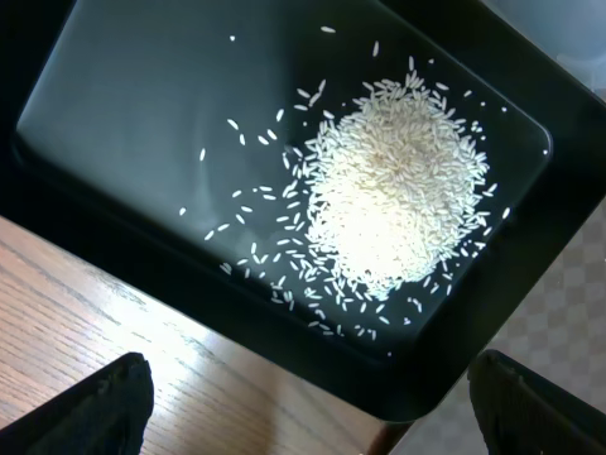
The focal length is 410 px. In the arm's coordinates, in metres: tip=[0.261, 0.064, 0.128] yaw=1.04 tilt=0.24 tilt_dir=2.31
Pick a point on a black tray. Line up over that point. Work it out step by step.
Black tray: pixel (76, 118)
Going straight down, the gripper lands at: (289, 235)
Error right in the image ≈ -0.108 m
Error up in the image ≈ 0.061 m
Image right, in the arm's axes = (cos(yaw), sin(yaw)) = (cos(1.04), sin(1.04)) = (0.506, 0.862)
Image up, in the arm's axes = (-sin(yaw), cos(yaw)) = (-0.862, 0.506)
Move = error right · image right + error up · image up = -0.108 · (0.506, 0.862) + 0.061 · (-0.862, 0.506) = (-0.107, -0.062) m
Goal = tip + move = (0.261, 0.064) + (-0.107, -0.062) = (0.154, 0.002) m
Distance to move = √((-0.107)² + (-0.062)²) = 0.124 m
Already lined up (within 0.02 m)? 0.124 ≥ 0.02, so no
